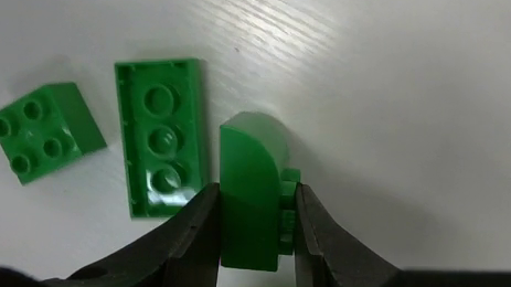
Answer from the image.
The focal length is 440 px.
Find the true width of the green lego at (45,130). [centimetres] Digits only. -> 3.6
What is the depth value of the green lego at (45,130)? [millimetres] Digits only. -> 166
